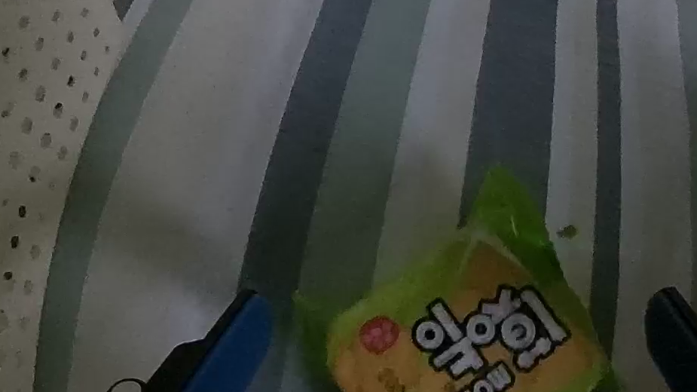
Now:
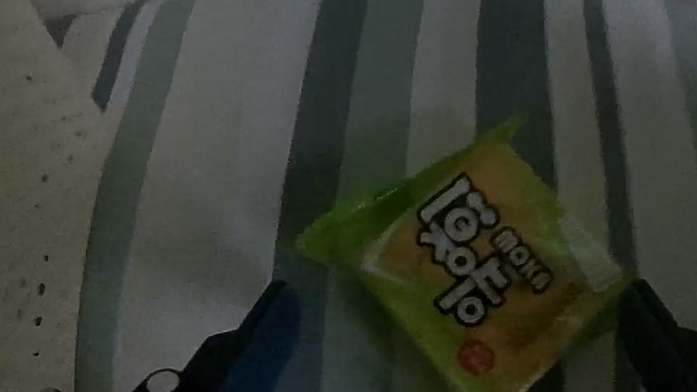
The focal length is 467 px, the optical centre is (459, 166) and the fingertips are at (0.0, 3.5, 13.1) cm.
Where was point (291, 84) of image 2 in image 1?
[298, 40]
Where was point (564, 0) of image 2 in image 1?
out of view
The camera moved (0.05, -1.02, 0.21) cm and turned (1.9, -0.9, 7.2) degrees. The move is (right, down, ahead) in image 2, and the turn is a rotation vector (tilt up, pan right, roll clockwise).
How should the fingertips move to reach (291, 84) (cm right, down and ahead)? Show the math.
Same point in image 1: (298, 40)
Lens distortion: too large to triangulate
Depth ≈ 15.1 cm
Right of the camera ≈ -5.7 cm
Down from the camera ≈ -2.8 cm
From the fingertips = (right, down, depth) − fingertips = (-5.7, -2.8, 15.1) − (0.0, 3.5, 13.1) = (-5.7, -6.3, 2.0) cm
Is that point where the fingertips would close? no
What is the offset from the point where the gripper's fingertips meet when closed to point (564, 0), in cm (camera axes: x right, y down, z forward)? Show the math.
Same point in image 1: out of view, so can't triangulate
Depth ≈ 18.3 cm
Right of the camera ≈ 4.4 cm
Down from the camera ≈ -6.9 cm
From the fingertips = (right, down, depth) − fingertips = (4.4, -6.9, 18.3) − (0.0, 3.5, 13.1) = (4.4, -10.4, 5.2) cm
Is that point where the fingertips would close? no
